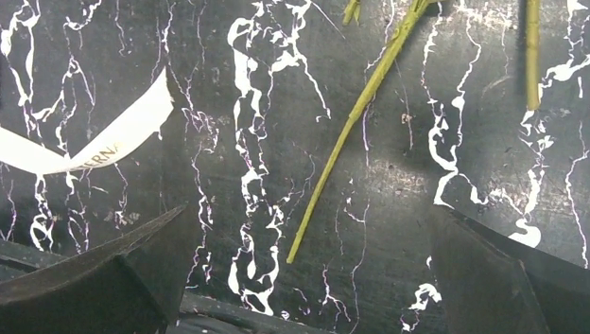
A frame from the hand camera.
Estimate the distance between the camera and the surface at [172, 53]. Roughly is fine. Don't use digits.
Thirty centimetres
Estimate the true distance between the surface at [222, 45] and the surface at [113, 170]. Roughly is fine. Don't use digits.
Fourteen centimetres
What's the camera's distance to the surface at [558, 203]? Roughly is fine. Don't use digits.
Twenty-three centimetres
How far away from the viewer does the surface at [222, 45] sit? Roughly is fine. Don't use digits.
Twenty-eight centimetres
